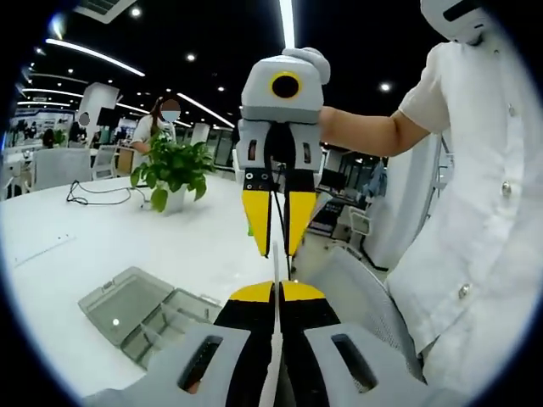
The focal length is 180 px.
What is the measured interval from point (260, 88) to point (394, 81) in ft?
11.341

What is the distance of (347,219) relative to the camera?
8.194 ft

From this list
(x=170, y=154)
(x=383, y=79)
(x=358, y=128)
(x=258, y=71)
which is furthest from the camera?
(x=383, y=79)

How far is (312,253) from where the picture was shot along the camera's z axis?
2258 mm

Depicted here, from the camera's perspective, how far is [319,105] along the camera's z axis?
14.9cm

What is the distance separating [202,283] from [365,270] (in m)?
0.319

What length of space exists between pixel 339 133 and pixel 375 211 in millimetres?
2731

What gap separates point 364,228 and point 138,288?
258.1 cm

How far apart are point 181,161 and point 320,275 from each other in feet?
1.868

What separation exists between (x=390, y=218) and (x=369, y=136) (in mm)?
2352

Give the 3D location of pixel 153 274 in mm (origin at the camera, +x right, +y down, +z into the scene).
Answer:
(-259, 154, 294)

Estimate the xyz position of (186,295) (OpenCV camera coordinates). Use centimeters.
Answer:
(-14.5, 15.2, 23.5)

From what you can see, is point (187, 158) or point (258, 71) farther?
point (187, 158)

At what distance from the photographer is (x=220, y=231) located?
1.998ft

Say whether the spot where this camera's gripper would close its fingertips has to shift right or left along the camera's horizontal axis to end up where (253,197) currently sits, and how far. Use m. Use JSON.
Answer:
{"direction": "left", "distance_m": 0.020}

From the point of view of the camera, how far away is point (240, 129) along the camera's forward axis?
0.161 meters

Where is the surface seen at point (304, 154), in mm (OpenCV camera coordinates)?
(25, -41, 151)

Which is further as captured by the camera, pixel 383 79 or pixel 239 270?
pixel 383 79

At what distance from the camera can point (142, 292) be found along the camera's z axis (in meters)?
0.215

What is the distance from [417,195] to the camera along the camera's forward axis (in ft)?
5.742

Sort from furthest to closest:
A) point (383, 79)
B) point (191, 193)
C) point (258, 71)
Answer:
point (383, 79) → point (191, 193) → point (258, 71)

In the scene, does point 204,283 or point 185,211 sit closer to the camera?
point 204,283

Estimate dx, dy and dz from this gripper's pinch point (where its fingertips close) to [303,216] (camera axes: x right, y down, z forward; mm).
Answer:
(16, -48, 10)

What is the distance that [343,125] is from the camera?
26.0cm

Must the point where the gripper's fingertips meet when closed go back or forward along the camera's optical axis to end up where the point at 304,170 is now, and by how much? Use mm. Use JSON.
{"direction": "forward", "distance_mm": 27}

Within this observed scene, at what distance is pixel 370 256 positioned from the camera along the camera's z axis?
2.356 metres

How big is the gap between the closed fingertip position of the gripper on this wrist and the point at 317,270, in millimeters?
268
